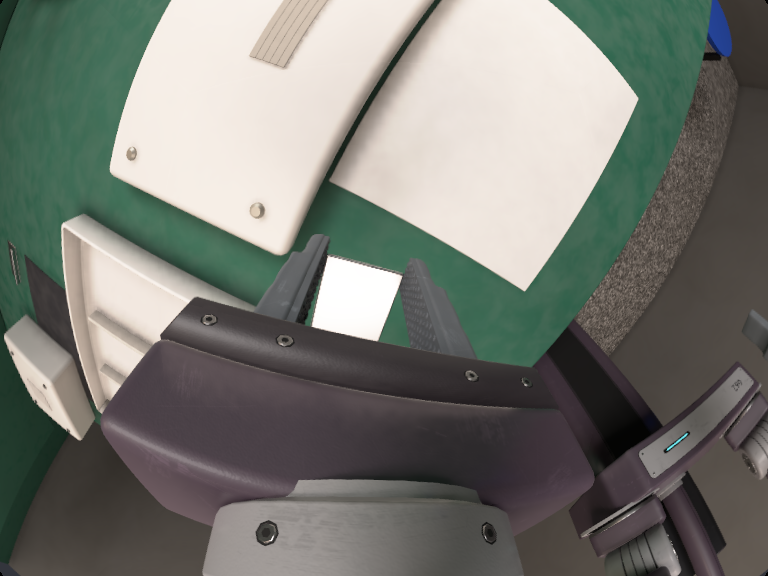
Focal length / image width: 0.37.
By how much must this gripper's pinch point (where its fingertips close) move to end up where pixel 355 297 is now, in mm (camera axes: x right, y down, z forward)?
(-8, 22, 8)

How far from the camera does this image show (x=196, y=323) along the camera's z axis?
0.060 metres

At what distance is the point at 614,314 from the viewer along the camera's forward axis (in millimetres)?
1340

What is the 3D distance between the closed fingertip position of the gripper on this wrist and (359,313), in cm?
3.7

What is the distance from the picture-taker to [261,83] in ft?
0.652

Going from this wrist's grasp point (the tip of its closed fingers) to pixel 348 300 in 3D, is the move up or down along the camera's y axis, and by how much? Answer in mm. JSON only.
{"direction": "down", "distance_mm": 24}

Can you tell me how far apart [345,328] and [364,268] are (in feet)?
0.162

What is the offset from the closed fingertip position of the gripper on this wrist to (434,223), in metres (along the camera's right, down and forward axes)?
(0.067, -0.054, 0.120)

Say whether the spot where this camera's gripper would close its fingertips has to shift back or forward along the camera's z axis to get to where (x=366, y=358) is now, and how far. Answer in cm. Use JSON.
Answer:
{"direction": "back", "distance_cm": 11.5}

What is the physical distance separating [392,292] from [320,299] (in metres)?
0.049

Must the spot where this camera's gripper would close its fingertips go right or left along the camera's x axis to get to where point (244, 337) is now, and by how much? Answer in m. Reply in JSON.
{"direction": "left", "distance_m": 0.022}

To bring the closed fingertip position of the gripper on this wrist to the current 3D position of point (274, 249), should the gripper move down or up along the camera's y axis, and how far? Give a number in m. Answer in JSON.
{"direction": "up", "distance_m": 0.023}

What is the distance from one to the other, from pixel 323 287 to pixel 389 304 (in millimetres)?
46

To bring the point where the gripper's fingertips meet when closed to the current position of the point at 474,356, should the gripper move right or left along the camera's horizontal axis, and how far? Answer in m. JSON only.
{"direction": "right", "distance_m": 0.046}

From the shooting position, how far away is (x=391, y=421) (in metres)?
0.054

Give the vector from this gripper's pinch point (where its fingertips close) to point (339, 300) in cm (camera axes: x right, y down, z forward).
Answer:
(-1.9, 2.4, 0.9)

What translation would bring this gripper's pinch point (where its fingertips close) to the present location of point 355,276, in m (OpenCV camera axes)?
(-0.007, 0.008, 0.001)

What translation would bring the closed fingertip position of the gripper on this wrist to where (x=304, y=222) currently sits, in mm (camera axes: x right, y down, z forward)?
(-75, -55, 115)

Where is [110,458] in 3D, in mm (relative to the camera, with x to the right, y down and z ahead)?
(-2033, 1268, 1160)

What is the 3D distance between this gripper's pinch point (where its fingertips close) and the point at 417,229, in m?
0.143
